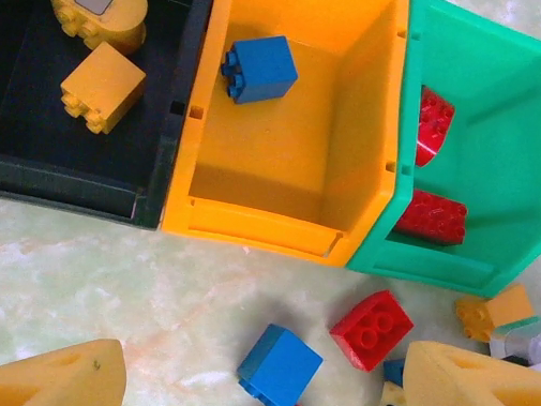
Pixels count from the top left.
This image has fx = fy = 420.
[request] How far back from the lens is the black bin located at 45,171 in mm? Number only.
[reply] 217
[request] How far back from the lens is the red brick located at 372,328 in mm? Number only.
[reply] 287
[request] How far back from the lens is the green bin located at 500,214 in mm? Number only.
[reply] 307
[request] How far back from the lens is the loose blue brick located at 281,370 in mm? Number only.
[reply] 251
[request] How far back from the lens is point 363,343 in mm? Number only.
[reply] 285
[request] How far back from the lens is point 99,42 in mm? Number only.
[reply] 265
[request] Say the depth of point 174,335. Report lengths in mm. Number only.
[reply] 266
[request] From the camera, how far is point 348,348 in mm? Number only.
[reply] 279
